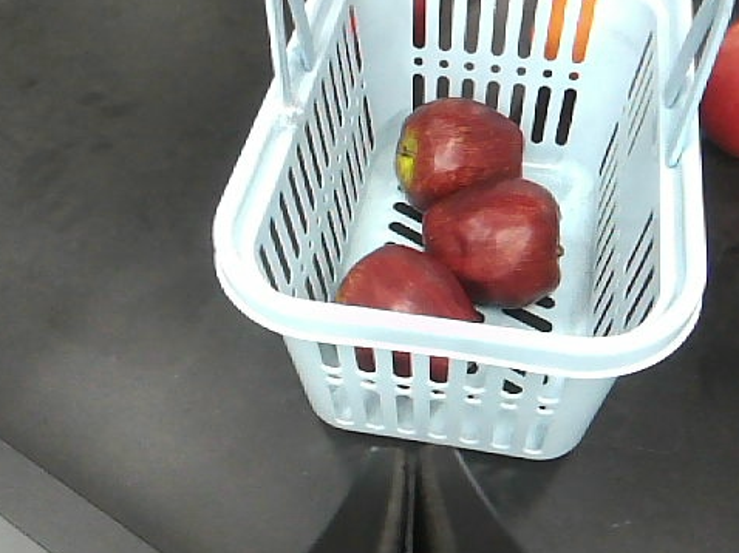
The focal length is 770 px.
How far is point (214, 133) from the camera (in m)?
0.568
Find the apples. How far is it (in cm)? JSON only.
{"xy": [401, 283], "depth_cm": 38.6}
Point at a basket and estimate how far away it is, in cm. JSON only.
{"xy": [441, 410], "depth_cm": 37.2}
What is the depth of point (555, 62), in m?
0.470
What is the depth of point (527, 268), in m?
0.415
